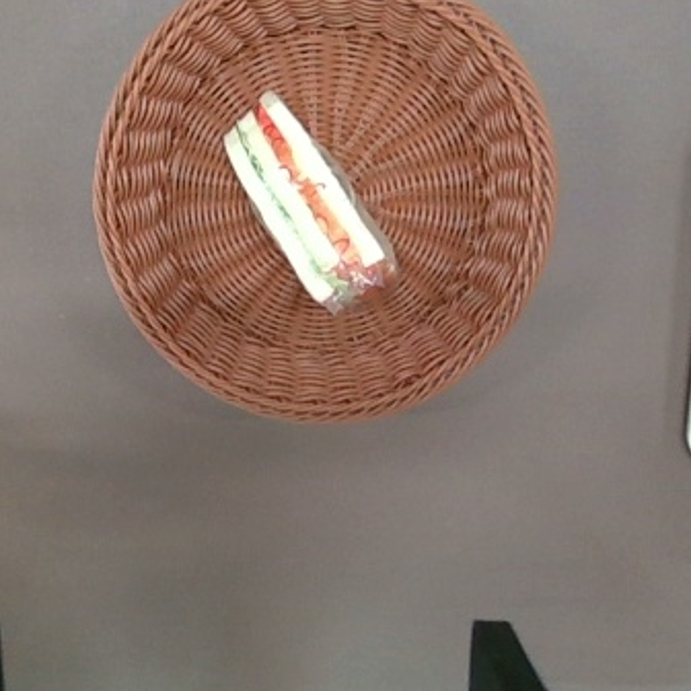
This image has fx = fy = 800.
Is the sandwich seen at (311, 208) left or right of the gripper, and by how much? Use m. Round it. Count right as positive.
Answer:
0.02
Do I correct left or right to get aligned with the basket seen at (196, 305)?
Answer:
left
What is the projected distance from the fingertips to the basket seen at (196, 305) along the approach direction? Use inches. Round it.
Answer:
16
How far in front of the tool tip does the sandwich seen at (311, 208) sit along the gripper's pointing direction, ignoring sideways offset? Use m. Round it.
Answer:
0.32
